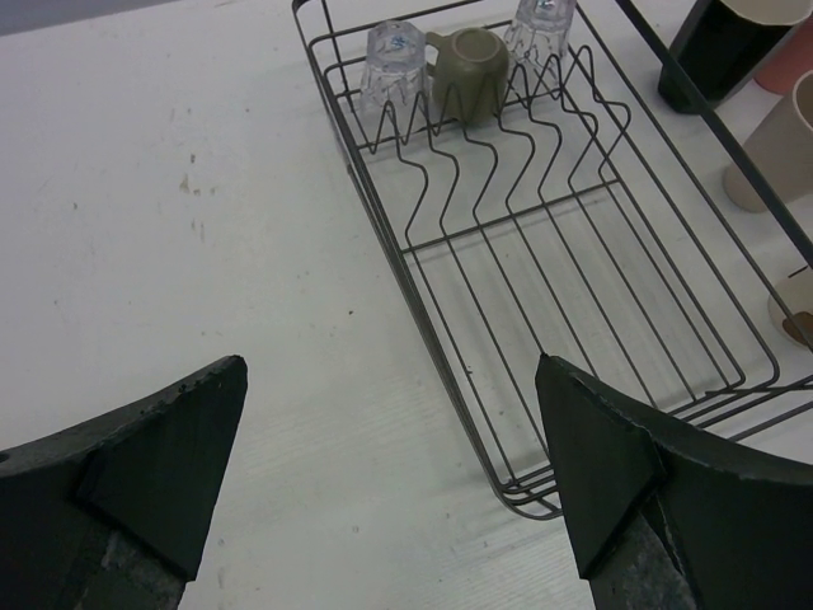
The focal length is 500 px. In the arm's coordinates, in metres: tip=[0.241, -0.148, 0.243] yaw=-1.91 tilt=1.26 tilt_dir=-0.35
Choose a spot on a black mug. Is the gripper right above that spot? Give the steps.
Black mug: at (727, 37)
Spot straight below the gripper: (391, 471)
Offset right in the image ≈ 0.272 m
Offset up in the image ≈ 0.328 m
Image right, in the arm's axes = (cos(yaw), sin(yaw)) = (cos(-1.91), sin(-1.91)) = (-0.333, -0.943)
Image up, in the arm's axes = (-sin(yaw), cos(yaw)) = (0.943, -0.333)
Move = offset right * image right + offset up * image up = 0.272 * (-0.333, -0.943) + 0.328 * (0.943, -0.333) = (0.219, -0.366) m
Goal = tip + move = (0.241, -0.148) + (0.219, -0.366) = (0.460, -0.514) m
Distance to move = sqrt(0.219^2 + (-0.366)^2) = 0.427 m
Lined up (within 0.02 m)? 0.427 >= 0.02, so no
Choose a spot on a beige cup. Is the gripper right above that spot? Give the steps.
Beige cup: at (780, 145)
Spot straight below the gripper: (391, 471)
Offset right in the image ≈ 0.302 m
Offset up in the image ≈ 0.233 m
Image right, in the arm's axes = (cos(yaw), sin(yaw)) = (cos(-1.91), sin(-1.91)) = (-0.333, -0.943)
Image up, in the arm's axes = (-sin(yaw), cos(yaw)) = (0.943, -0.333)
Move = offset right * image right + offset up * image up = 0.302 * (-0.333, -0.943) + 0.233 * (0.943, -0.333) = (0.119, -0.362) m
Goal = tip + move = (0.241, -0.148) + (0.119, -0.362) = (0.360, -0.510) m
Distance to move = sqrt(0.119^2 + (-0.362)^2) = 0.381 m
Lined up (within 0.02 m)? 0.381 >= 0.02, so no
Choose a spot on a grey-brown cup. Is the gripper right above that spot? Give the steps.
Grey-brown cup: at (470, 70)
Spot straight below the gripper: (391, 471)
Offset right in the image ≈ 0.063 m
Offset up in the image ≈ 0.309 m
Image right, in the arm's axes = (cos(yaw), sin(yaw)) = (cos(-1.91), sin(-1.91)) = (-0.333, -0.943)
Image up, in the arm's axes = (-sin(yaw), cos(yaw)) = (0.943, -0.333)
Move = offset right * image right + offset up * image up = 0.063 * (-0.333, -0.943) + 0.309 * (0.943, -0.333) = (0.270, -0.162) m
Goal = tip + move = (0.241, -0.148) + (0.270, -0.162) = (0.511, -0.310) m
Distance to move = sqrt(0.270^2 + (-0.162)^2) = 0.315 m
Lined up (within 0.02 m)? 0.315 >= 0.02, so no
